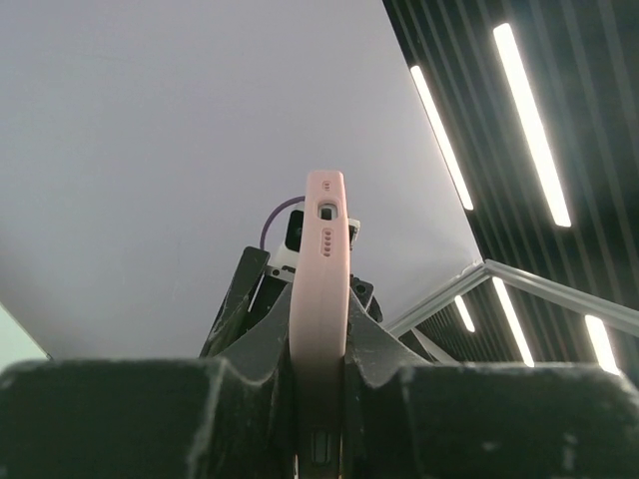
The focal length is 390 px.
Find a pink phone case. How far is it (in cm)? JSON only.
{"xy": [319, 289], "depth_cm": 9.1}
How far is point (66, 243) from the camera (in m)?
0.756
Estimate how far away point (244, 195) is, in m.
0.827
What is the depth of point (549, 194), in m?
2.238
